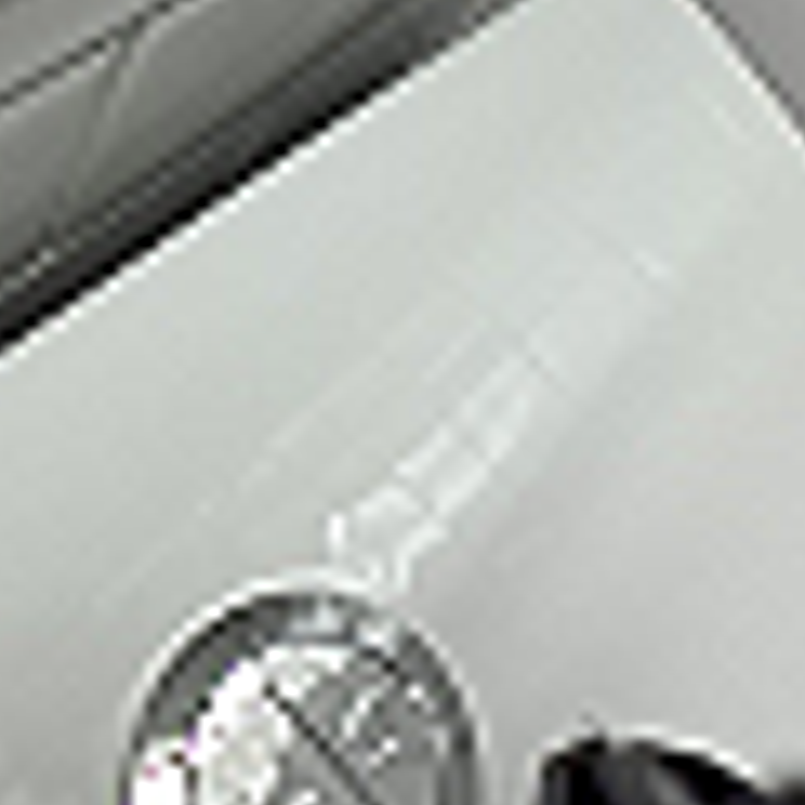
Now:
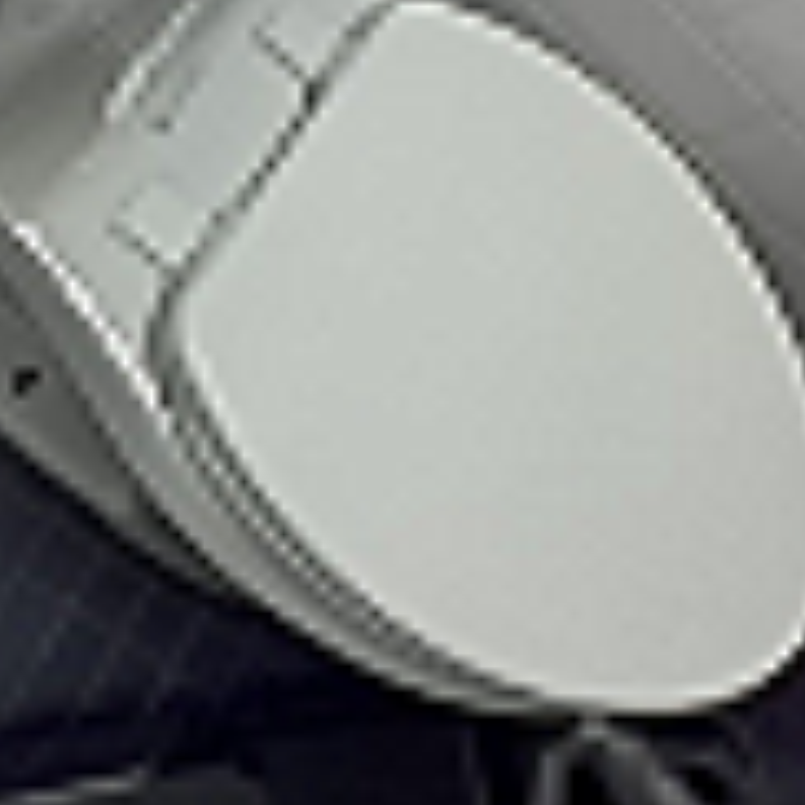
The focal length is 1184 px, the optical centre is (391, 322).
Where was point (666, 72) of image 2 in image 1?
out of view
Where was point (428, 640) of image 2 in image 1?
out of view
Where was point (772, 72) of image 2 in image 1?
out of view
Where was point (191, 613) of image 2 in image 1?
out of view
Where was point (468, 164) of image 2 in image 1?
out of view
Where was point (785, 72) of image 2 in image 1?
out of view
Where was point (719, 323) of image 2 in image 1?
out of view
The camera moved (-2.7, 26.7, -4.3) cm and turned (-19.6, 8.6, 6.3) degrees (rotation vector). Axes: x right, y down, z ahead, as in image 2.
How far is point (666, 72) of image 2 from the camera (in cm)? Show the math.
Match in image 1: out of view, so can't triangulate
Depth ≈ 76.2 cm
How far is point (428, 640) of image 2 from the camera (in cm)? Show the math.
Match in image 1: out of view, so can't triangulate
Depth ≈ 60.3 cm
